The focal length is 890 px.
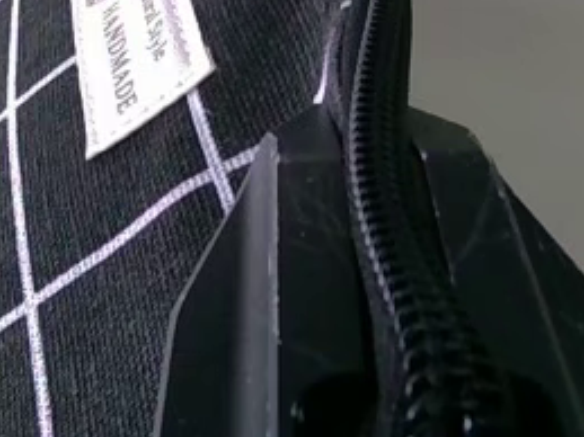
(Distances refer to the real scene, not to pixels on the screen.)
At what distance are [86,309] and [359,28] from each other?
5.3 centimetres

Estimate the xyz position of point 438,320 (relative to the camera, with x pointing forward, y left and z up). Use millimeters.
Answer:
(65, -10, -7)

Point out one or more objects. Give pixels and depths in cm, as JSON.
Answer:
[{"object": "small white label", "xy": [134, 25], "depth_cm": 14.5}, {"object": "grid pouch", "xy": [59, 210], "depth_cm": 13.3}]

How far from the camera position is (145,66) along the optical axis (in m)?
0.137

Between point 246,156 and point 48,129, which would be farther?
point 48,129

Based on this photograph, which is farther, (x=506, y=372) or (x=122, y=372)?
(x=122, y=372)

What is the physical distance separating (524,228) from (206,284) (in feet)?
0.086

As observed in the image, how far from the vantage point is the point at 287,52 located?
0.390 feet

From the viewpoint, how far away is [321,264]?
0.224 feet

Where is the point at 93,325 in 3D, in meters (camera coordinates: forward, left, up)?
(0.119, 0.026, -0.014)

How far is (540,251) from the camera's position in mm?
72

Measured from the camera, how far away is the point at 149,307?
115 millimetres

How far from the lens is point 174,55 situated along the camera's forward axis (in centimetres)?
13.4

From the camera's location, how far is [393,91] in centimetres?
8.9

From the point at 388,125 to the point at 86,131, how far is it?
71 mm

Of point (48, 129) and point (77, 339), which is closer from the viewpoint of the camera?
point (77, 339)

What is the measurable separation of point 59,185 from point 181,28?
0.031m

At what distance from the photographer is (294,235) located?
7.0cm
